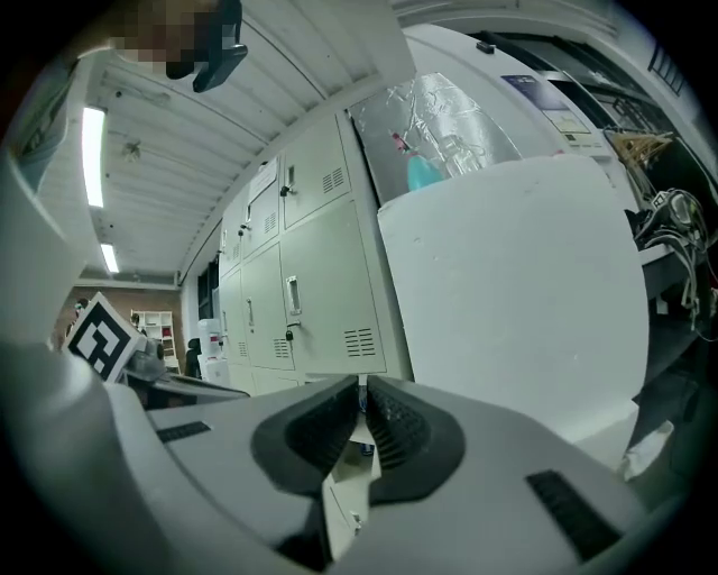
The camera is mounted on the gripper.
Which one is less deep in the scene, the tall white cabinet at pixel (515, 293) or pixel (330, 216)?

tall white cabinet at pixel (515, 293)

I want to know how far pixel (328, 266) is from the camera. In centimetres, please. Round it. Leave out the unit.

42

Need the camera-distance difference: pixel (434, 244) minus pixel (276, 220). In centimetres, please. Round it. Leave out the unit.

-28

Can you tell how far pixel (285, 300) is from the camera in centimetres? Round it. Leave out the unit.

49

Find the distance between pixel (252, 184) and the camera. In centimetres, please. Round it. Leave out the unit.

67

